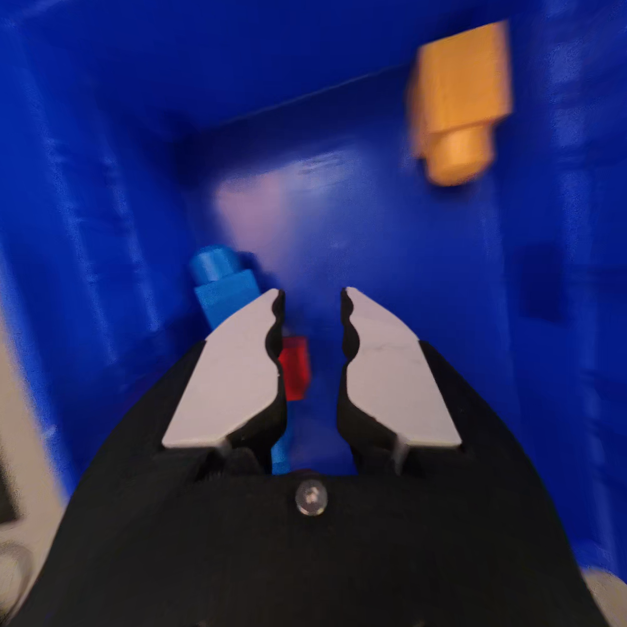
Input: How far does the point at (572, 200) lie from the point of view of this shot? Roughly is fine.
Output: 11 cm
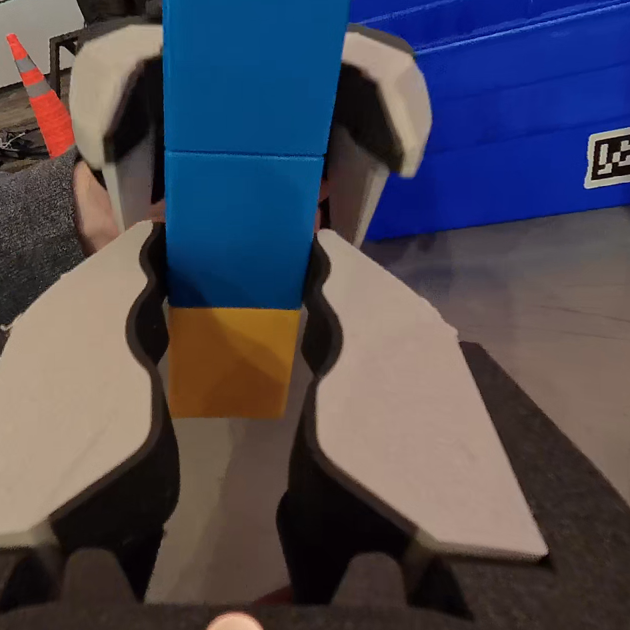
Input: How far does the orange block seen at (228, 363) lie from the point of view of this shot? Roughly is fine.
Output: 13 cm
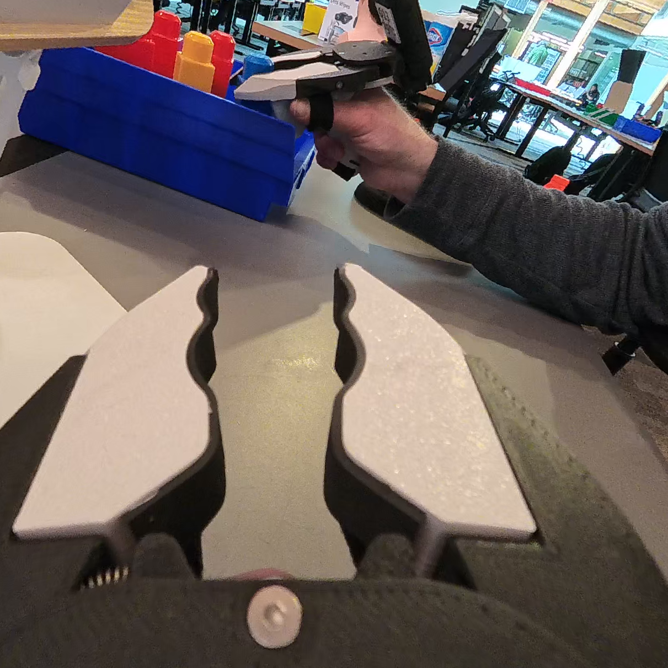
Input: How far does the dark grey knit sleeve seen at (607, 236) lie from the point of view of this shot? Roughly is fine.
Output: 46 cm
